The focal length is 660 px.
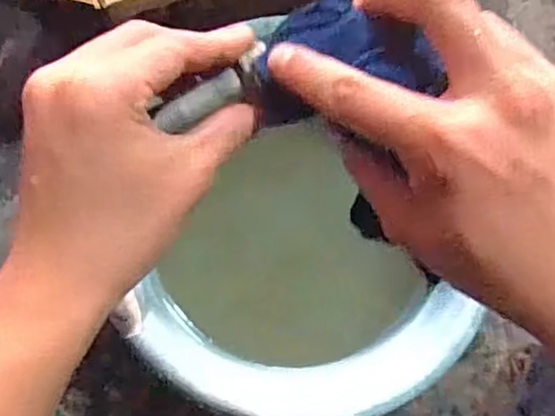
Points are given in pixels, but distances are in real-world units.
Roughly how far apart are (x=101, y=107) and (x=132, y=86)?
0.54 inches

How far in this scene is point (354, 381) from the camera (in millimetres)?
663

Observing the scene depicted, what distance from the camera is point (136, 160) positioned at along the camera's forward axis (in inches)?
9.62

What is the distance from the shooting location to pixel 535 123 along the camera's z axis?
220mm

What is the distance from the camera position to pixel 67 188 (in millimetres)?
235

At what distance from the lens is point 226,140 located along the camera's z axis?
0.276 metres

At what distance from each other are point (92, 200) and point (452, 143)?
0.420 ft

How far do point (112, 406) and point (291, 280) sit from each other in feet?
0.829

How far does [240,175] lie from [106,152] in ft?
1.821

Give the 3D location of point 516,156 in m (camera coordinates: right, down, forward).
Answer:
(0.078, -0.017, 0.219)

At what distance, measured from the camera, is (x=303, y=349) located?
31.82 inches

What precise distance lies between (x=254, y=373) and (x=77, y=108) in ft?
1.555

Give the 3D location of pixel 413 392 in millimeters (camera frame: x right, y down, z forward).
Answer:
(122, 166, 619)

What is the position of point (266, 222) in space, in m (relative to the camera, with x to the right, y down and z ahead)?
(-0.014, 0.017, 0.804)

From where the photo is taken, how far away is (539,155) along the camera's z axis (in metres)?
0.222

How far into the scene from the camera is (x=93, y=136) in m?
0.234

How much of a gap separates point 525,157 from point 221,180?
1.944 ft

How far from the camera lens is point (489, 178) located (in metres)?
0.219
